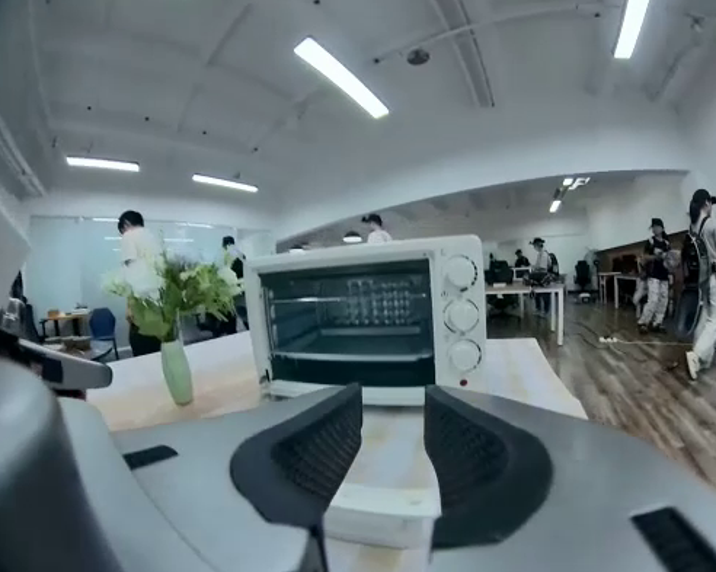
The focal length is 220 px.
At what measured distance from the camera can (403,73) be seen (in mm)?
2326

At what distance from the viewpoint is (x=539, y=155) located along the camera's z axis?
227.0 centimetres

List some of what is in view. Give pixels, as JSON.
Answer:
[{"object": "handle", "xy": [384, 508]}]

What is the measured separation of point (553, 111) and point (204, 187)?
6967 mm

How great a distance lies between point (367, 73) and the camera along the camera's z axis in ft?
7.79

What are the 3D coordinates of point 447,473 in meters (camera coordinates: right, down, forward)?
(0.036, 0.084, 0.075)

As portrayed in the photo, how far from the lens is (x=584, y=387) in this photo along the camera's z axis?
4.066 feet

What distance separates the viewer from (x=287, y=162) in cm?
470.3

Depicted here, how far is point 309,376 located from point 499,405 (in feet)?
1.27

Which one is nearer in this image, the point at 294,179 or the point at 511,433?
the point at 511,433

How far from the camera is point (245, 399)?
421 mm

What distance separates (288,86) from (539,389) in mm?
4266

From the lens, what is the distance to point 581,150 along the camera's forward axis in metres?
1.87

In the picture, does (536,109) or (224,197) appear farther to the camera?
(224,197)

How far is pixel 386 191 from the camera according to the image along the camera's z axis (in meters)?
3.80

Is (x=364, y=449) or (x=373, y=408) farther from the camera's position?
(x=373, y=408)

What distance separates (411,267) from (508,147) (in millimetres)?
3681

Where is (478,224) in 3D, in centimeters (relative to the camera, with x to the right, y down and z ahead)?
(253.8, -131.3, 414.8)
